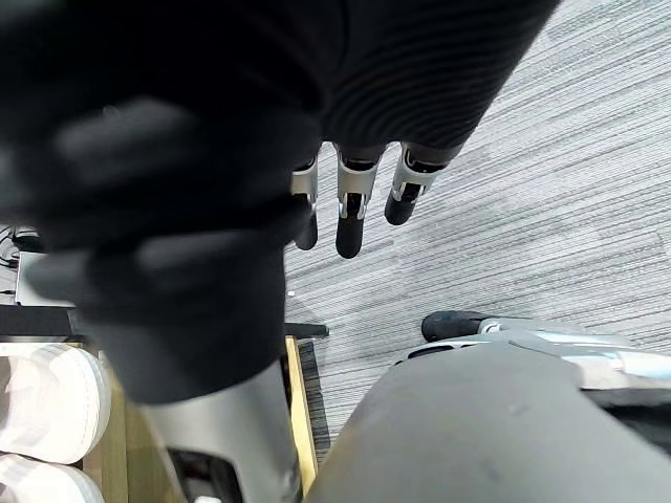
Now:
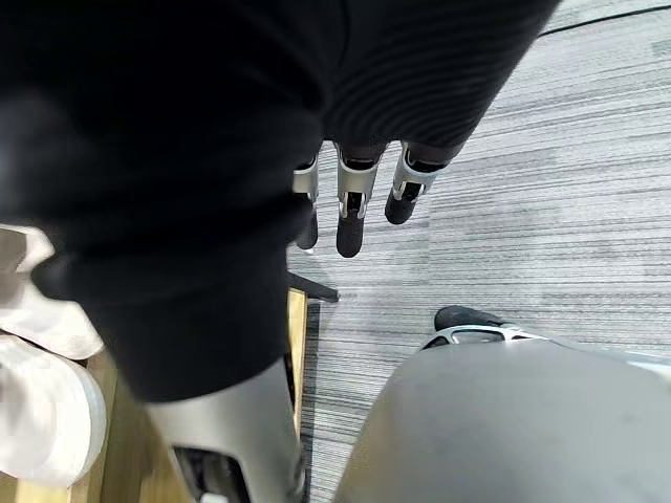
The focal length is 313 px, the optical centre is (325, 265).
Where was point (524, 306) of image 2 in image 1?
[500, 296]
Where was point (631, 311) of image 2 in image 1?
[599, 276]
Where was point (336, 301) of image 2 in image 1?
[326, 335]
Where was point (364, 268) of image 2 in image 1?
[345, 297]
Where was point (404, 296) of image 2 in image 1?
[388, 314]
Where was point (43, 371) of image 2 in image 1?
[41, 481]
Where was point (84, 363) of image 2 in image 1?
[78, 465]
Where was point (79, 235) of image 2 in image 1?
on the gripper
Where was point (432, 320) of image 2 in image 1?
[419, 330]
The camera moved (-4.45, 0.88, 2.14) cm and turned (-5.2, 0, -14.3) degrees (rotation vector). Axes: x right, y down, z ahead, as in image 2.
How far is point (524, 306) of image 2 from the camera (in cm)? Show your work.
In image 1: (500, 296)
Lens distortion: small
With the camera's turn undone = (500, 296) rotated by (5.2, 0, 14.3) degrees = (489, 310)
Shift in x = 489 - 524 = -35 px
Pixels from centre = 489 - 325 = 164 px
Depth = (focal length × move right - pixels from centre × move ahead) / shift = (313 × (-4.45) - 164 × 2.14) / (-35) = (-1392.85 - 350.96) / (-35) = -1743.81 / (-35) = 49.8 cm
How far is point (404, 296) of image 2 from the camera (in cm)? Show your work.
In image 1: (388, 314)
Lens distortion: small
With the camera's turn undone = (388, 314) rotated by (5.2, 0, 14.3) degrees = (377, 299)
Shift in x = 377 - 404 = -27 px
Pixels from centre = 377 - 325 = 52 px
Depth = (focal length × move right - pixels from centre × move ahead) / shift = (313 × (-4.45) - 52 × 2.14) / (-27) = (-1392.85 - 111.28) / (-27) = -1504.13 / (-27) = 55.7 cm
